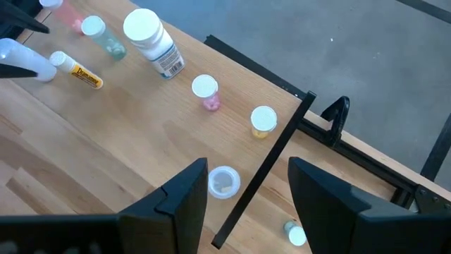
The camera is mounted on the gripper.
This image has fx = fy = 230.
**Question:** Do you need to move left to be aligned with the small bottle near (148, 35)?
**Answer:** Yes

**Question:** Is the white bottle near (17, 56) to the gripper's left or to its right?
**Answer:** Left

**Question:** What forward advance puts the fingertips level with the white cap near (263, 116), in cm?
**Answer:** 12.8cm

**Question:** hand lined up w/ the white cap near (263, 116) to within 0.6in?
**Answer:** No

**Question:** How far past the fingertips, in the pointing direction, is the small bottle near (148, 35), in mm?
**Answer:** 161mm

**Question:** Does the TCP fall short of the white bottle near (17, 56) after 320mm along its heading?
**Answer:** No

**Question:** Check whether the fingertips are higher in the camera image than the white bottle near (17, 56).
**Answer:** No

